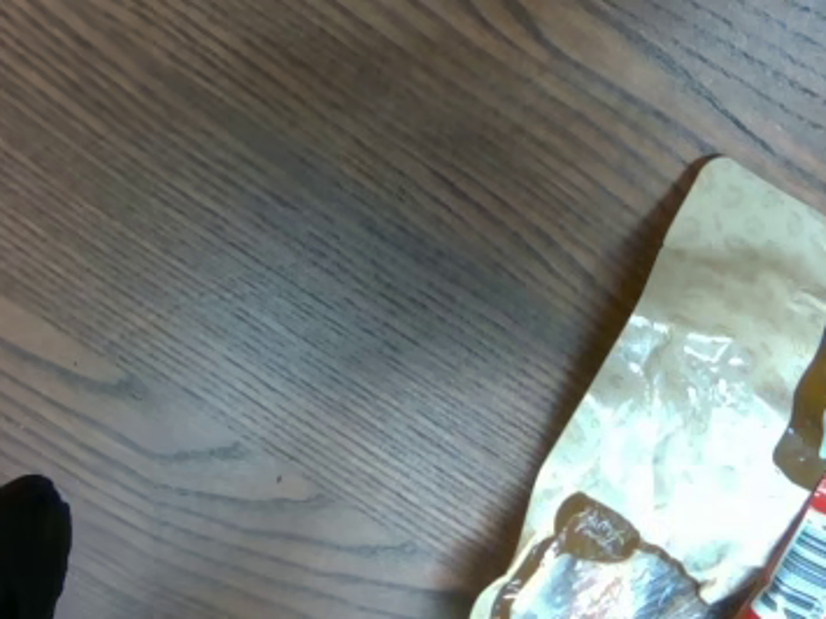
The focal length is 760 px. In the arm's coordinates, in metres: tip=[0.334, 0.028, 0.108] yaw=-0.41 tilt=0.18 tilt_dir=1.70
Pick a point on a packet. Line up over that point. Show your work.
Packet: pixel (806, 364)
Where the gripper would land: (492, 255)
Error right in the image ≈ 0.080 m
Error up in the image ≈ -0.020 m
Image right, in the arm's axes = (cos(yaw), sin(yaw)) = (cos(-0.41), sin(-0.41)) = (0.917, -0.399)
Image up, in the arm's axes = (-sin(yaw), cos(yaw)) = (0.399, 0.917)
Move = error right × image right + error up × image up = 0.080 × (0.917, -0.399) + (-0.020) × (0.399, 0.917) = (0.065, -0.050) m
Goal = tip + move = (0.334, 0.028) + (0.065, -0.050) = (0.399, -0.022) m
Distance to move = √(0.065² + (-0.050)²) = 0.082 m
Lined up before the move (within 0.02 m)? 0.082 ≥ 0.02, so no
